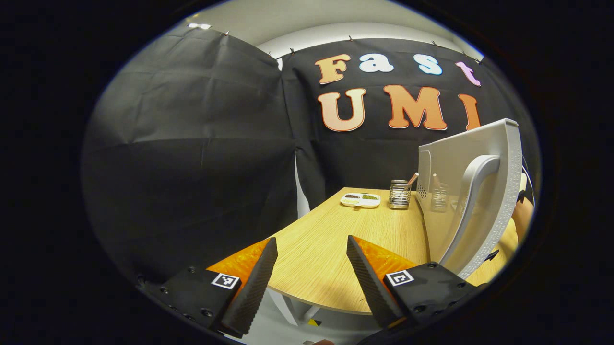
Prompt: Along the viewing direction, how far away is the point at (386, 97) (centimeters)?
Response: 69.8

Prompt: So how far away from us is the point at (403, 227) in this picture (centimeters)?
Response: 36.0

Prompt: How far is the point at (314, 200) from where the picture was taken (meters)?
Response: 1.157

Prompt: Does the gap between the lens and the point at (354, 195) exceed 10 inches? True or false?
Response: true

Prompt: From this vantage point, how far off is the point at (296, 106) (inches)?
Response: 39.9

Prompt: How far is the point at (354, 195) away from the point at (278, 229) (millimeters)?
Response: 566

